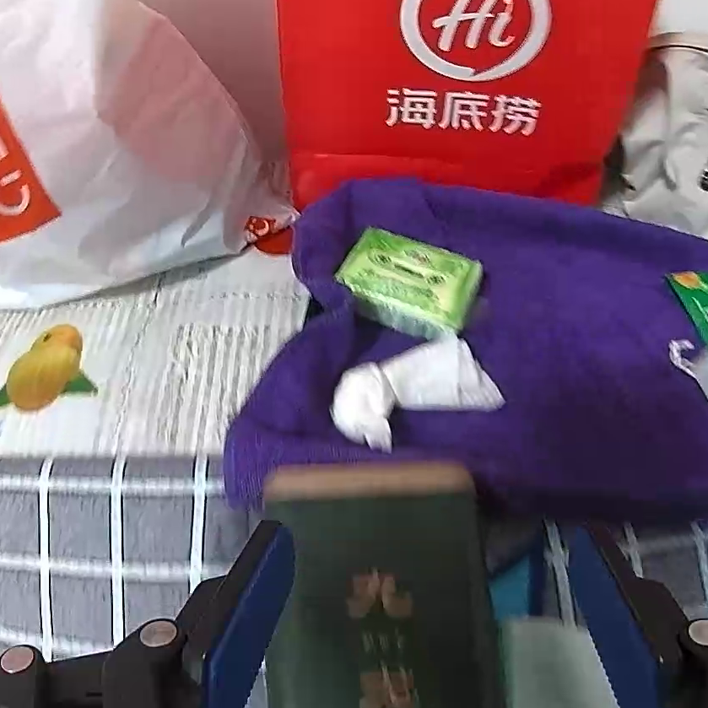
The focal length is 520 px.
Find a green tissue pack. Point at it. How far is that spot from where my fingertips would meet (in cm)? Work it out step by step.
Where the fingertips would meet: at (430, 532), depth ≈ 13.1 cm
Green tissue pack: at (419, 289), depth ≈ 28.2 cm
Forward = object depth - fingertip depth = 28.2 - 13.1 = 15.1 cm
Right of the fingertips ≈ -0.6 cm
Down from the fingertips ≈ -9.4 cm
Distance = √(forward² + right² + down²) = √(15.1² + (-0.6)² + (-9.4)²) = 17.8 cm
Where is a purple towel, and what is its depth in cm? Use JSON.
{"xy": [602, 429], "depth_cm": 27.6}
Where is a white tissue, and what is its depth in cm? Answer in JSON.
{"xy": [438, 372], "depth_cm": 26.7}
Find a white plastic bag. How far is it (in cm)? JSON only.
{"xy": [67, 148], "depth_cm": 17.9}
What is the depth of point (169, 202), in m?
0.255
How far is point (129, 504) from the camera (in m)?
0.209
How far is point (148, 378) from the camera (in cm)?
26.6
